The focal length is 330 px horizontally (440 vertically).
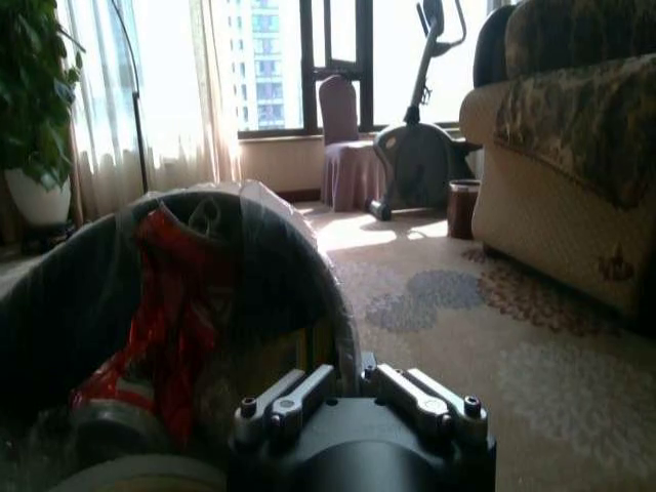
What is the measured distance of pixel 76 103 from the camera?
257.8cm

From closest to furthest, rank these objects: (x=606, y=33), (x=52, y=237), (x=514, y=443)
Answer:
(x=514, y=443), (x=606, y=33), (x=52, y=237)

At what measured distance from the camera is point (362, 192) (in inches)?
112.60

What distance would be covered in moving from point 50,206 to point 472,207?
2.71 meters

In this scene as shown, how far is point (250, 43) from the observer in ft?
9.99

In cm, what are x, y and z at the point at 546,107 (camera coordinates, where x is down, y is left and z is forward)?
(-40.4, -80.0, 121.9)

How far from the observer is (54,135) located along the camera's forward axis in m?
2.12

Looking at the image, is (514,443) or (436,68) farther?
(436,68)

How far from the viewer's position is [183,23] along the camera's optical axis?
2.73 meters

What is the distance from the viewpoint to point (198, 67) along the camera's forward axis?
2.80 m

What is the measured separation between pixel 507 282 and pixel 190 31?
9.057 ft

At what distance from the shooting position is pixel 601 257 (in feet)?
3.62

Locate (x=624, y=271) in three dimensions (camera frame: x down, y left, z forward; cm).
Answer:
(4.3, -91.6, 102.4)

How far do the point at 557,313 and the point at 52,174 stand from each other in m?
2.86

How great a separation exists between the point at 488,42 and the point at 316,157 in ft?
6.16

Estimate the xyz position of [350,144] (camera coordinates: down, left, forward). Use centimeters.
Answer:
(-70.8, -17.1, 289.7)

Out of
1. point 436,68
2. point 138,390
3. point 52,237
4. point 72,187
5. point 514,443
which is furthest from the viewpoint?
point 436,68

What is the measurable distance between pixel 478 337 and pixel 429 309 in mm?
226

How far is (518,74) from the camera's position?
1.50 metres

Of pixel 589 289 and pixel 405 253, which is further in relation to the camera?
pixel 405 253

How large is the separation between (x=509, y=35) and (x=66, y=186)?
2.75 m

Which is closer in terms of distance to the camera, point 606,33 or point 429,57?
point 606,33

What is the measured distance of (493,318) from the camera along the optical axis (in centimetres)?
125.0
